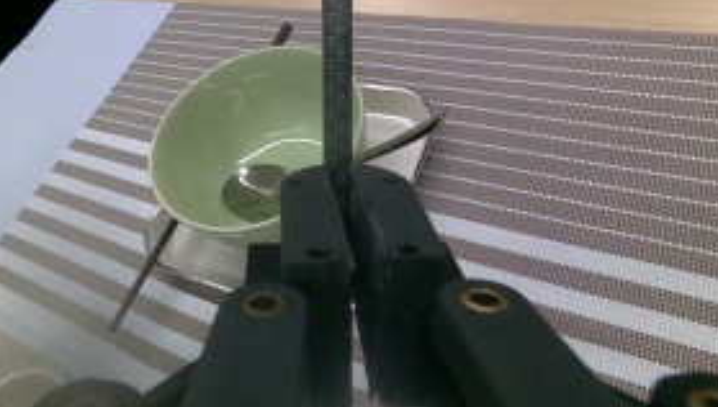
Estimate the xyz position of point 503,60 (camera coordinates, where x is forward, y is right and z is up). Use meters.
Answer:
(0.360, 0.089, 0.090)

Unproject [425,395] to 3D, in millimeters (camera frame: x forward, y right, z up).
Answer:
(83, 9, -27)

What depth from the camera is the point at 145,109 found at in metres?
0.420

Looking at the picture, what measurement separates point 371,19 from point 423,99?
94 mm

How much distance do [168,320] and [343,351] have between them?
26.0 cm

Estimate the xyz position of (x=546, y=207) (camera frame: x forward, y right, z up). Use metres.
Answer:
(0.301, 0.095, -0.002)

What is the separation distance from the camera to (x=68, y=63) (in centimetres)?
48.3

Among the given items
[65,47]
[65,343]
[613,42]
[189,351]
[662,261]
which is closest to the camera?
[662,261]

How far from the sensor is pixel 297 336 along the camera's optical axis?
2.58 inches

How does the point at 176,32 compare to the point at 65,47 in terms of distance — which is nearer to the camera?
the point at 176,32

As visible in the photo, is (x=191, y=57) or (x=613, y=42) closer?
(x=613, y=42)

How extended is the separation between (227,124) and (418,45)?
144mm

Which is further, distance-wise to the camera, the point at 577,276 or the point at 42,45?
the point at 42,45

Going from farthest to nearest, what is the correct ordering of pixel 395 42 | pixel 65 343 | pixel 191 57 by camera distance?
1. pixel 191 57
2. pixel 395 42
3. pixel 65 343

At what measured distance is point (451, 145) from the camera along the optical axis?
0.334m

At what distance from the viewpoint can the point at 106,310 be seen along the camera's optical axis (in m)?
0.327

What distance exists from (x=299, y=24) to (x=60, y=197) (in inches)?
8.82

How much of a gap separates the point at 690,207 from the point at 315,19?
0.278 m

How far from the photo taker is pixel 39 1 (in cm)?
129.0

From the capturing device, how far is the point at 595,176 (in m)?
0.303

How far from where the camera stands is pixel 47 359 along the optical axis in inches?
12.55

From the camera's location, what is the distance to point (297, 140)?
340 millimetres

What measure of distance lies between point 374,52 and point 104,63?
0.814 feet
